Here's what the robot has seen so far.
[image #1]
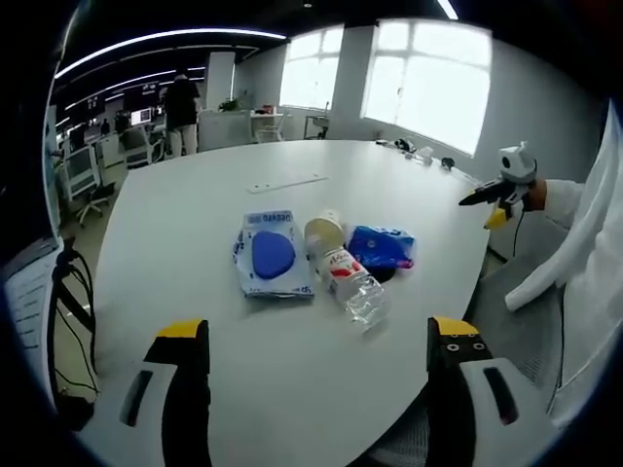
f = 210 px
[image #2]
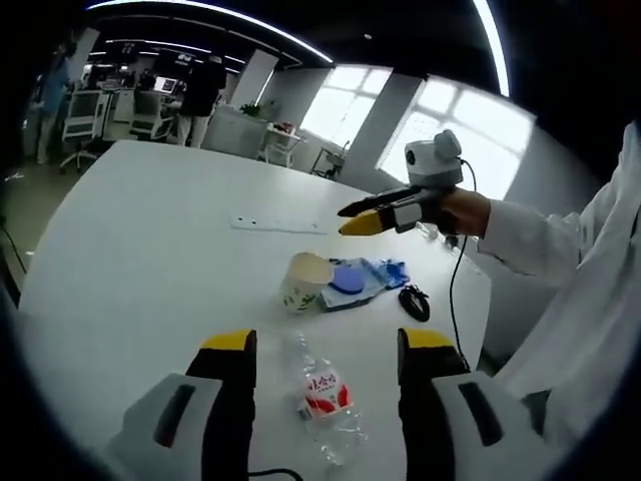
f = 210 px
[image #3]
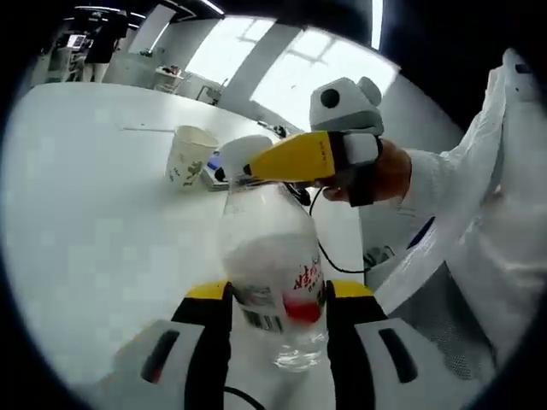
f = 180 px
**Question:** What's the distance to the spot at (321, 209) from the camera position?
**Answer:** 21.3 in

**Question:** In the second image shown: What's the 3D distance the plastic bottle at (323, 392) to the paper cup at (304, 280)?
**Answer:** 5.7 in

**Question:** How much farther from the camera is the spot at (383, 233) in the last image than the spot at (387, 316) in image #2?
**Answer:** 70.5 in

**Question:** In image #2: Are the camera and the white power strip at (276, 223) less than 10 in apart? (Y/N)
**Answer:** N

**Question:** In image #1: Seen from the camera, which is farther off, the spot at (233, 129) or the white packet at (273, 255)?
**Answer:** the spot at (233, 129)

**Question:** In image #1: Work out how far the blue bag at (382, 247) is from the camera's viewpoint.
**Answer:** 14.8 in

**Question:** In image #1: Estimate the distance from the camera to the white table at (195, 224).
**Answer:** 15.9 in

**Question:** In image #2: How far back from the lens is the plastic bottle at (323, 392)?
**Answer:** 6.6 in

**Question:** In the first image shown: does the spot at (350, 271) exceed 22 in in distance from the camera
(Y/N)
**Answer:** N

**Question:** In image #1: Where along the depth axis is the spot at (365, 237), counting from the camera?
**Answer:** 14.3 in

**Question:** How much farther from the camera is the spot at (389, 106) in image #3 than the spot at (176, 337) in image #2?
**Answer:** 67.3 in

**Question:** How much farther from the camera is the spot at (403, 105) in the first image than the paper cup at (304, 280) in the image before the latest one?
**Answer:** 76.3 in

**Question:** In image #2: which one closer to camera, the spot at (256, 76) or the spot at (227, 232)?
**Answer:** the spot at (227, 232)

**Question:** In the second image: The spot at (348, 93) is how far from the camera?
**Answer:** 133.9 in

